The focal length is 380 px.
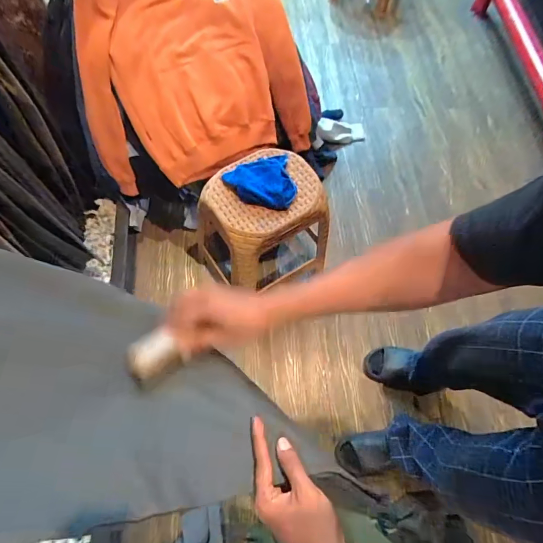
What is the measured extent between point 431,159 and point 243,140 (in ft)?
3.32

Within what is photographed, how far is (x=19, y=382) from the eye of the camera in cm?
39.6

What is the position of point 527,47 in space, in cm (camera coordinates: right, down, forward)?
(134.4, -118.0, 198.1)

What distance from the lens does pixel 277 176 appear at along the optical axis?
40.01 inches

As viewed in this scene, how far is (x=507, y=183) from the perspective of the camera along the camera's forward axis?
67.58 inches

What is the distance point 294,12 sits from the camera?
7.218 ft

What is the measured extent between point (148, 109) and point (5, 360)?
864mm

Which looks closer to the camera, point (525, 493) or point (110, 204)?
point (525, 493)

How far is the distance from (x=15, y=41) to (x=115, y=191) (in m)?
0.52

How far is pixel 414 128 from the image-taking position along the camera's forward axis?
177.6 centimetres

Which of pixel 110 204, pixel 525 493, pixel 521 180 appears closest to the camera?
pixel 525 493

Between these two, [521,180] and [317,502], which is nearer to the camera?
[317,502]

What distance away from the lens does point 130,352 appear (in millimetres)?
460

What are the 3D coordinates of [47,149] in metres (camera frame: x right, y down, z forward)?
(-0.583, -0.316, 0.979)

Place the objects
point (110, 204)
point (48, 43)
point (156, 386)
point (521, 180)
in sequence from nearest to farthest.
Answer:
point (156, 386) → point (48, 43) → point (110, 204) → point (521, 180)

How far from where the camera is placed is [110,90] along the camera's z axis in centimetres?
112.1

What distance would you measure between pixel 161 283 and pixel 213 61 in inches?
30.57

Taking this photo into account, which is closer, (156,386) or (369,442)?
(156,386)

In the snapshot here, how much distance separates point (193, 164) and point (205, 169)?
3.9 centimetres

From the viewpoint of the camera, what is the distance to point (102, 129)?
1.17 meters

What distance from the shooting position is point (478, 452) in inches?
28.95

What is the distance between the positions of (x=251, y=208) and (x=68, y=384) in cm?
67.7

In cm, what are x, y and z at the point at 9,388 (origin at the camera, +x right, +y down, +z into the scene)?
(-27.0, 12.0, 38.9)
